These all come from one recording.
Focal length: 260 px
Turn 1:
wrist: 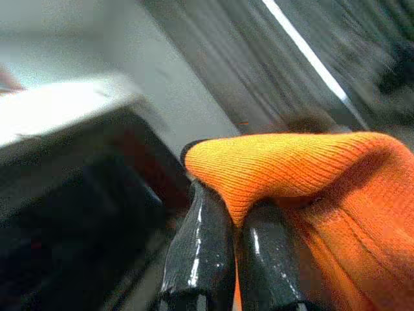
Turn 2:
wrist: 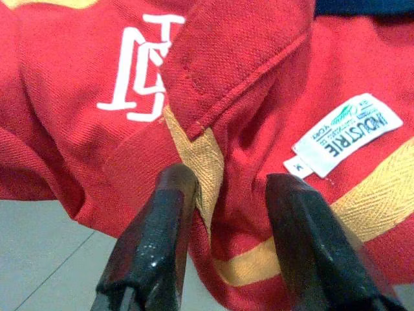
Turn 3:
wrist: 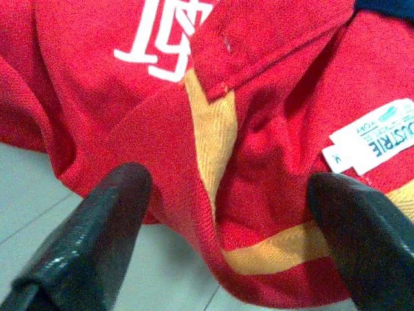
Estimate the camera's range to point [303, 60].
0.096 m
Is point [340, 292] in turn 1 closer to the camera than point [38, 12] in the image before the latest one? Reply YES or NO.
YES
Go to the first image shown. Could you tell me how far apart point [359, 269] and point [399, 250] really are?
0.012 m
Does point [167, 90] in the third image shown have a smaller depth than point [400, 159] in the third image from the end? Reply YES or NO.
NO
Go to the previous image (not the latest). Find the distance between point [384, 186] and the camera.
0.092 m
